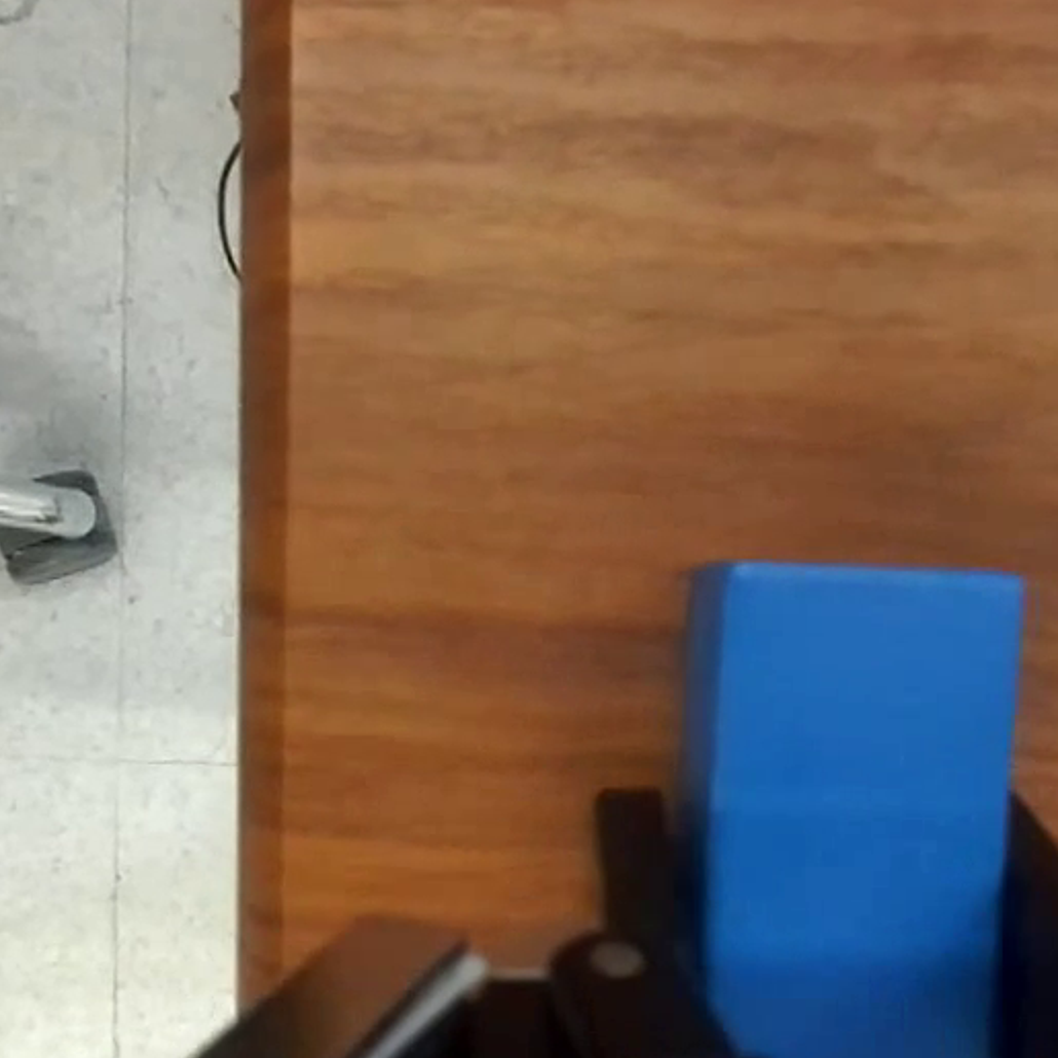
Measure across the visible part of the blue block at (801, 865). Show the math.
Real size: about 3.1 cm
Edges: (689, 860), (1001, 875)
Size in pixels = sqrt((1001 - 689)^2 + (875 - 860)^2) = 312 px
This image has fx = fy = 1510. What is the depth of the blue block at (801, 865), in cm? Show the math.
Depth = focal length * real size / size in pixels = 1510 * 3.1 / 312 = 15.0 cm
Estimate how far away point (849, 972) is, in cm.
15.0
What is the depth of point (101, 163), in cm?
88.1
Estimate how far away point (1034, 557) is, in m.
0.176
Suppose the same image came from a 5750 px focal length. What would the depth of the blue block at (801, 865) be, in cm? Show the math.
Depth = focal length * real size / size in pixels = 5750 * 3.1 / 312 = 57.1 cm
